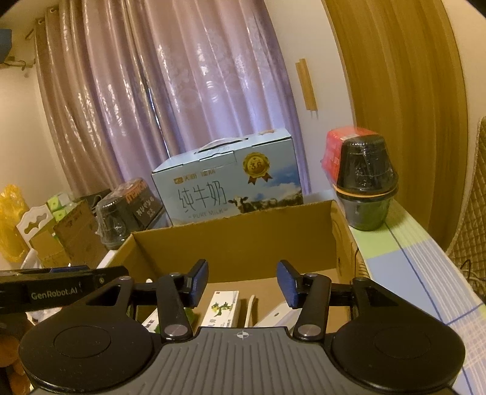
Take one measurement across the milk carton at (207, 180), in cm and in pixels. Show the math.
Actual span ≈ 27.3 cm
Endpoints: (157, 190), (297, 165)
Span in pixels = √((297 - 157)² + (190 - 165)²) = 142 px
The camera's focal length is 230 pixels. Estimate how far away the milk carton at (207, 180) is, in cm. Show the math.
Depth = focal length × actual span / span in pixels = 230 × 27.3 / 142 = 44.2 cm
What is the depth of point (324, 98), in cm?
67.9
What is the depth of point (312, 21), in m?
0.48
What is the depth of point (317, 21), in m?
0.45
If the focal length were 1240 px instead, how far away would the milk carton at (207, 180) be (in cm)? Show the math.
Depth = focal length × actual span / span in pixels = 1240 × 27.3 / 142 = 238.4 cm
